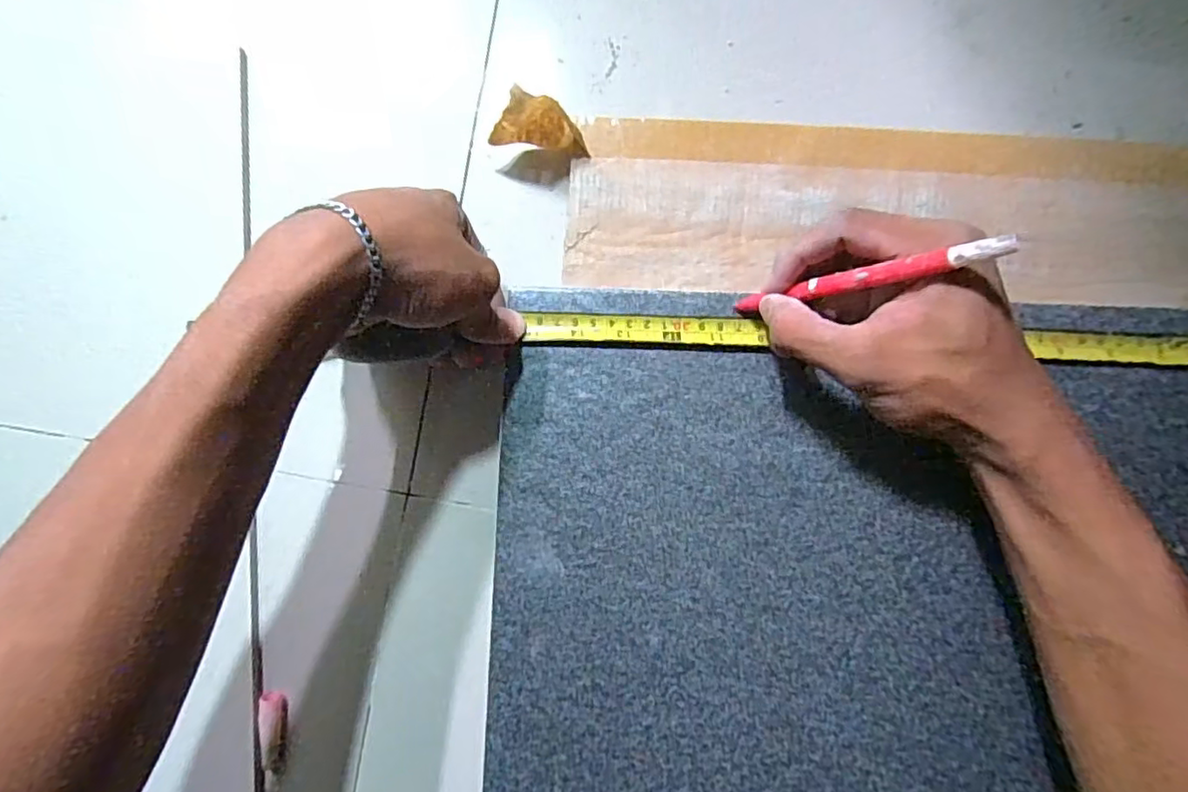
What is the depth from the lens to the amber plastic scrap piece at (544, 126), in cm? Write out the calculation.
Edge pixels: (488, 139), (588, 152)
Actual size across the view ≈ 5.7 cm
Size in pixels = √((588 − 488)² + (152 − 139)²) = 101 px
Focal length ≈ 630 px
Distance from the camera = focal length × actual size / size in pixels = 630 × 5.7 / 101 = 35.6 cm
